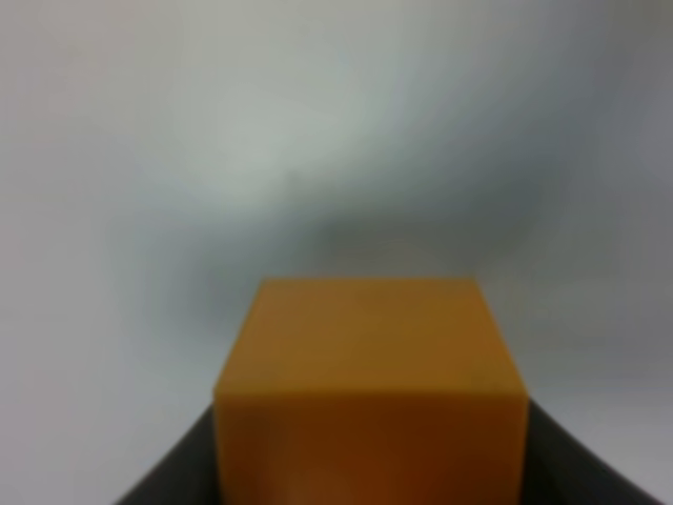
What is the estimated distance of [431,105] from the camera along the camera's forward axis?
13.4 cm

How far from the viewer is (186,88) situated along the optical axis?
0.452ft

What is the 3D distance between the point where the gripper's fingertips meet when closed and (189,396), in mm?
57

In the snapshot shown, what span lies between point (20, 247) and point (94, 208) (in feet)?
0.071

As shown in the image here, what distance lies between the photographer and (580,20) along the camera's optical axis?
4.96 inches

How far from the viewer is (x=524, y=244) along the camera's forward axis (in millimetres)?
141

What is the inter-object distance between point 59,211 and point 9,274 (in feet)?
0.071

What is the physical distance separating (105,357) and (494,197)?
101mm

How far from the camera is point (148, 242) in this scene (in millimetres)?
150

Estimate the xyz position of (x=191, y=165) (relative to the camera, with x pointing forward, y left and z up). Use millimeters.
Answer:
(143, 33, 20)

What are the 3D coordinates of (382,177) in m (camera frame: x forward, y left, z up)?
(0.140, -0.009, 0.017)

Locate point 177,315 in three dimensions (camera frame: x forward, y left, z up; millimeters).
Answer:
(155, 39, -15)

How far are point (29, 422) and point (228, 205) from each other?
0.081 meters

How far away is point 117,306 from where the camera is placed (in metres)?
0.156

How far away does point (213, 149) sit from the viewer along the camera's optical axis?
0.141 m

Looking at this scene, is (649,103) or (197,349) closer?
(649,103)

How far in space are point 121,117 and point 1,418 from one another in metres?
0.088

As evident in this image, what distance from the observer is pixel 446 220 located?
0.465 feet

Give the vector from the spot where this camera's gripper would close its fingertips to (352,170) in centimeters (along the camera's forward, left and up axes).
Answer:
(2.0, -0.1, 4.8)

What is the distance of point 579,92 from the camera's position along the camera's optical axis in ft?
0.427

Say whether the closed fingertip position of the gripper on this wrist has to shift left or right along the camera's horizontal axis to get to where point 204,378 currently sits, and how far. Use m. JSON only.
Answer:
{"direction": "left", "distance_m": 0.036}

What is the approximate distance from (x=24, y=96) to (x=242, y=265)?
60 mm

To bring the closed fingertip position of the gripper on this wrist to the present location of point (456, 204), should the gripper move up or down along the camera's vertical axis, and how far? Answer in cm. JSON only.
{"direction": "up", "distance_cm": 4.1}

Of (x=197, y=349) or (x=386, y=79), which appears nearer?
(x=386, y=79)
